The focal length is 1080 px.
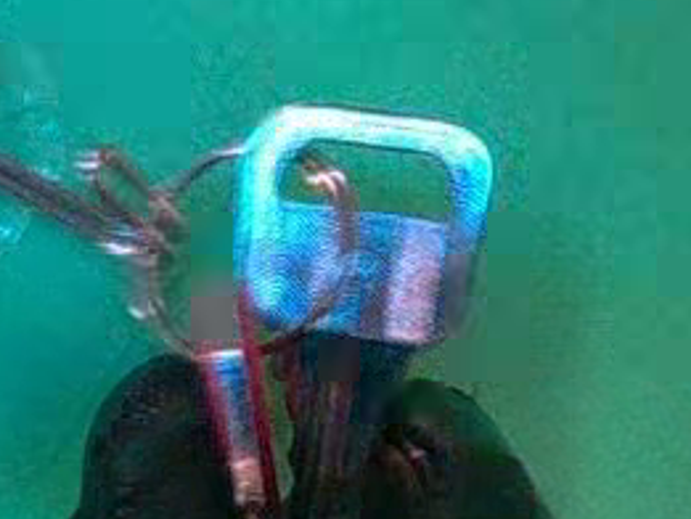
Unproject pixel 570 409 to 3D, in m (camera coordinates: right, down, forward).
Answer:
(0.025, 0.017, 0.124)

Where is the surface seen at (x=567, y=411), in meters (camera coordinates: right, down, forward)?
(0.024, 0.017, 0.123)

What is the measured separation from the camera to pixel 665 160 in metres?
0.123

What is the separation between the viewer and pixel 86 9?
0.326 ft

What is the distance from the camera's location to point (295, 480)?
88 mm

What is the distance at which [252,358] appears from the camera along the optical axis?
8.8 centimetres

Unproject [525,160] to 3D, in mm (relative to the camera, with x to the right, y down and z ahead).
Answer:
(18, -10, 116)

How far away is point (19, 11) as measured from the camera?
3.84 inches

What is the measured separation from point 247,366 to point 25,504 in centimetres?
3.4

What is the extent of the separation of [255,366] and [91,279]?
2.4 cm

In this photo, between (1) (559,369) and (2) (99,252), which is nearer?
(2) (99,252)

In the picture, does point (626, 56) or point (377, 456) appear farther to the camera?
point (626, 56)

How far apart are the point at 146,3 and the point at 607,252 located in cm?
5.6

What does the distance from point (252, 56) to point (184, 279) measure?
0.074ft

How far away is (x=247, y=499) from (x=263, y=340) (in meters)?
0.013

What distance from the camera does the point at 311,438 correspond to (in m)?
0.086

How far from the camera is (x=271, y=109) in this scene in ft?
0.346

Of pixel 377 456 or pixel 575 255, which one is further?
pixel 575 255

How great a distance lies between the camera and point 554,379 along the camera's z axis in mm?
122

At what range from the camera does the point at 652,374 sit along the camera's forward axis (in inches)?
5.01

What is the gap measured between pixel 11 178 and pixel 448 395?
44mm
